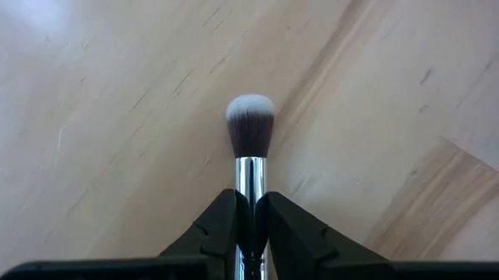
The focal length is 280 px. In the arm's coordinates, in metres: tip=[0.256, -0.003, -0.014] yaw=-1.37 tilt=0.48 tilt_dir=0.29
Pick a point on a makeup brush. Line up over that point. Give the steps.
Makeup brush: pixel (251, 135)
Going straight down, the gripper lands at: (255, 203)
Offset right in the image ≈ -0.001 m
Offset up in the image ≈ 0.024 m
Image right, in the arm's axes = (cos(yaw), sin(yaw)) = (cos(-1.37), sin(-1.37)) = (0.199, -0.980)
Image up, in the arm's axes = (-sin(yaw), cos(yaw)) = (0.980, 0.199)
Move = offset right · image right + offset up · image up = -0.001 · (0.199, -0.980) + 0.024 · (0.980, 0.199) = (0.023, 0.006) m
New position = tip + move = (0.256, -0.003) + (0.023, 0.006) = (0.279, 0.003) m
Distance to move = √(0.023² + 0.006²) = 0.024 m
Lined up before moving (within 0.02 m)? 0.024 ≥ 0.02, so no
